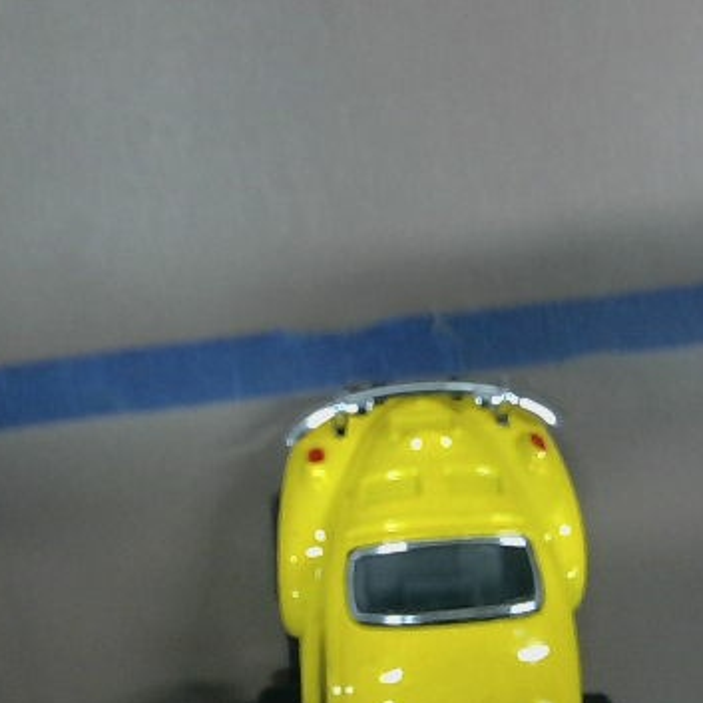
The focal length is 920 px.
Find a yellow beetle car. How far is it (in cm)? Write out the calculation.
Pixel: (433, 546)
Edges: (291, 636), (574, 636)
Span in the image = 574 - 291 = 283 px
Actual span ≈ 4.2 cm
Distance from the camera = focal length · actual span / span in the image = 920 · 4.2 / 283 = 13.7 cm
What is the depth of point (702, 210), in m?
0.148
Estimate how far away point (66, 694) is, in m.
0.157
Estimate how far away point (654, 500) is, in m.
0.158
